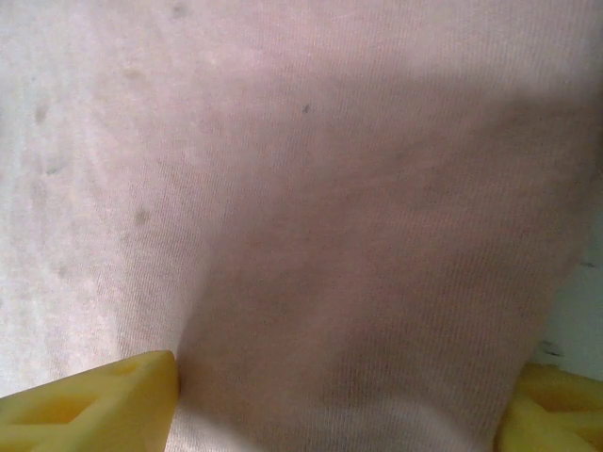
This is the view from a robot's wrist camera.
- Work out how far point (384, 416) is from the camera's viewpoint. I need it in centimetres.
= 7.2
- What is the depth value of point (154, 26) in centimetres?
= 14.0
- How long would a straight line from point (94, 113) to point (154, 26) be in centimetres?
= 4.5
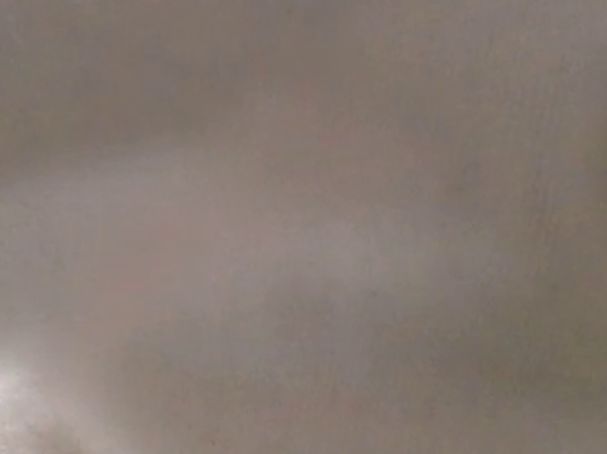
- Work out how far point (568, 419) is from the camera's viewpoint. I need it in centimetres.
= 10.1
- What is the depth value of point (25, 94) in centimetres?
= 10.4
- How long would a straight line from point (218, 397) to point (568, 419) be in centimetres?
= 4.0
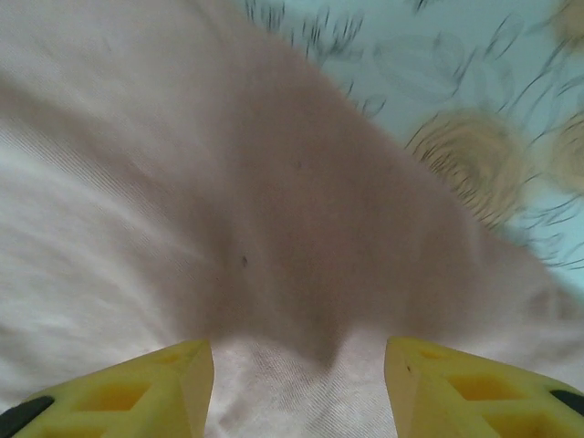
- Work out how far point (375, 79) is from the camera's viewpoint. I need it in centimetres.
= 10.0
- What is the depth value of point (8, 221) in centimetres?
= 10.7
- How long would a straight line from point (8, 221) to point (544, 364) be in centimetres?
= 17.6
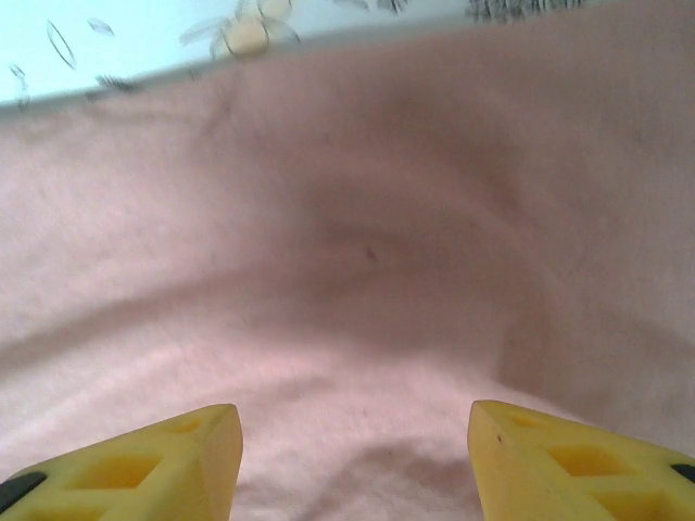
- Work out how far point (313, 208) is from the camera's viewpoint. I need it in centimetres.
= 11.6
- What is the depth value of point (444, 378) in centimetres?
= 11.8
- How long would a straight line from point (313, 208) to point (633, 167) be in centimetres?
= 8.1
